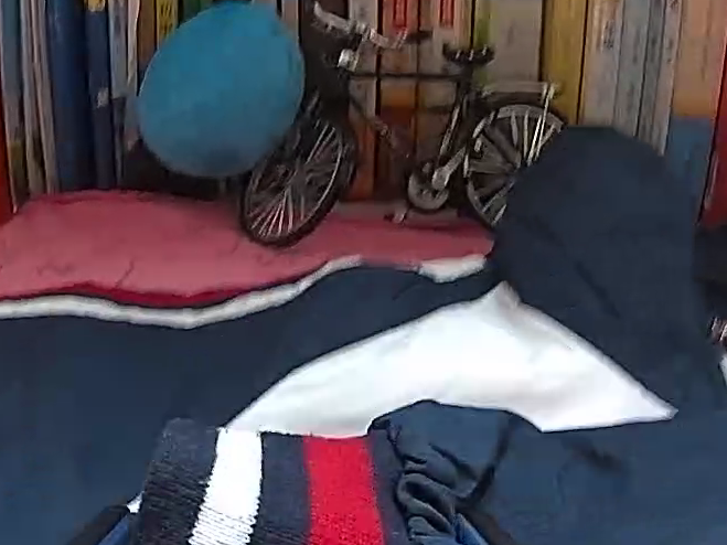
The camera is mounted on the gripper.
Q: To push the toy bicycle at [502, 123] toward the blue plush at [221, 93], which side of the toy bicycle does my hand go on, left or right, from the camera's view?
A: Right
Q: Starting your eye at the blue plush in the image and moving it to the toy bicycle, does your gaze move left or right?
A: Right
